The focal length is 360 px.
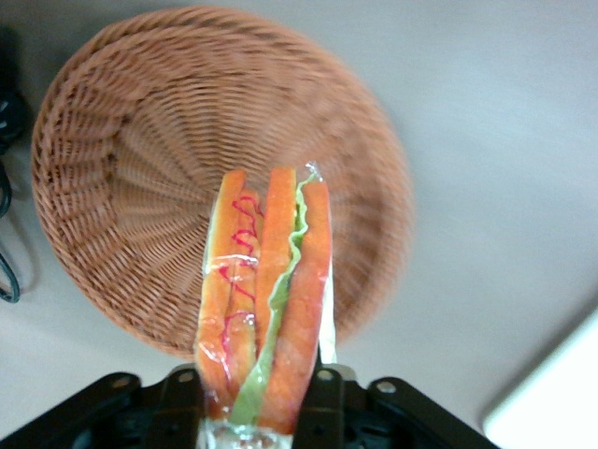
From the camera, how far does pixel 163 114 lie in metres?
0.29

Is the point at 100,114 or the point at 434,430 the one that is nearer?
the point at 434,430

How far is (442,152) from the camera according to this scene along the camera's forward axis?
29.5cm

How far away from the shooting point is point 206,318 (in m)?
0.12

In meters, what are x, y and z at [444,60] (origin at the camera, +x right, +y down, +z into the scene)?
(0.106, -0.125, 0.266)

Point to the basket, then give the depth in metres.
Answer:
[140, 188], 0.323 metres

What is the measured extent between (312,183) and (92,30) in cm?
25.2

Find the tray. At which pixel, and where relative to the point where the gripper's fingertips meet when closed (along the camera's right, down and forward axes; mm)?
[551,402], offset (281, 134, 224)

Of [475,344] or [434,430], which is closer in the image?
[434,430]

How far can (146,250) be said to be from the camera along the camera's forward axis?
0.35 metres

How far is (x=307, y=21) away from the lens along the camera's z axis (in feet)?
0.87

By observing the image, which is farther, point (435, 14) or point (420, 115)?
point (420, 115)

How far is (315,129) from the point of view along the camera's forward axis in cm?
28.5

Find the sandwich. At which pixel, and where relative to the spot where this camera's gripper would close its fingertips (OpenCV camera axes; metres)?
(266, 308), offset (0.001, -0.026, -0.044)

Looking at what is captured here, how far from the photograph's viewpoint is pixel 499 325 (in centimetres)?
35.9

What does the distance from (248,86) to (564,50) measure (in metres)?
0.23

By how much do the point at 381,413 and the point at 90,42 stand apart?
0.27 m

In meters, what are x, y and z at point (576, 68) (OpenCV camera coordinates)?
(0.198, -0.116, 0.261)

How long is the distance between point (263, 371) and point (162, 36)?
21.7cm

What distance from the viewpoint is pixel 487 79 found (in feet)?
0.88
